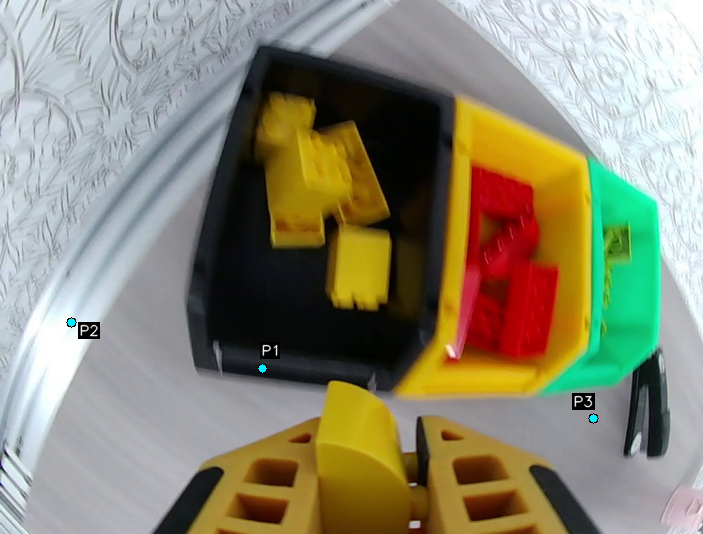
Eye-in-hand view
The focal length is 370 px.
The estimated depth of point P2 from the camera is 19 centimetres.
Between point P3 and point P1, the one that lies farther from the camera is point P3.
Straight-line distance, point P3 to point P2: 49 centimetres.
